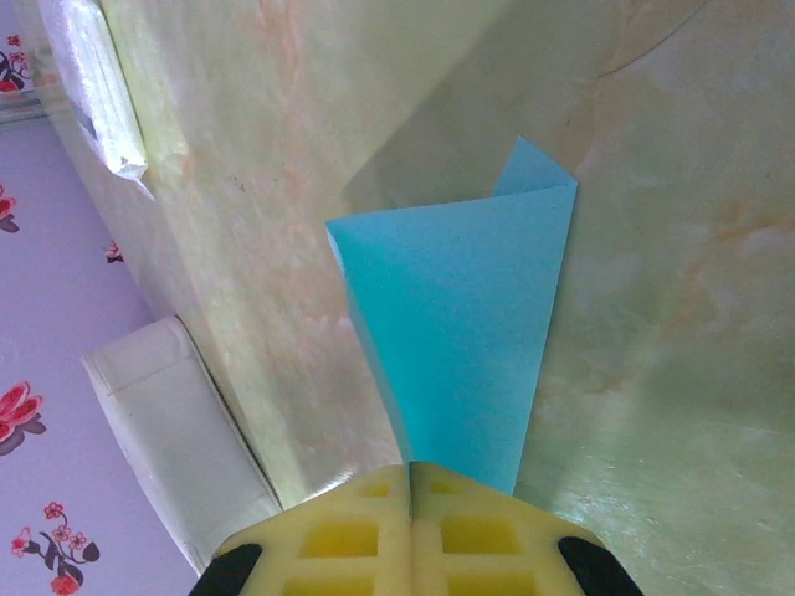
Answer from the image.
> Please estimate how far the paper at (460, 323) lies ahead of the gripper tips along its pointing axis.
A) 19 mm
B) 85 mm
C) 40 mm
C)
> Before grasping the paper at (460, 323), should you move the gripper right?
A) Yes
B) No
A)
